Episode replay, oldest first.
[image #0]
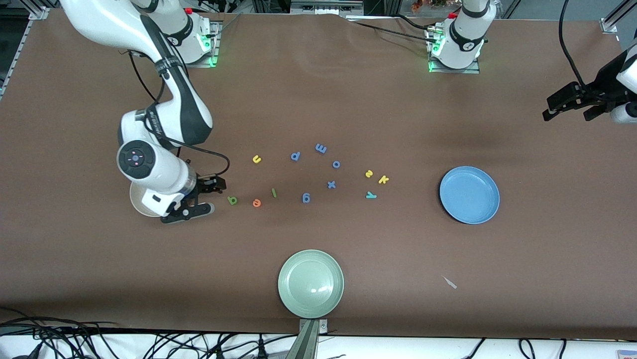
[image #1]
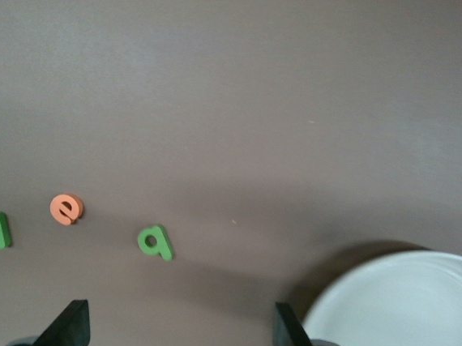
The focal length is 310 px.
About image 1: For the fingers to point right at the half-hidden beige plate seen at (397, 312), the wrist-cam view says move down.
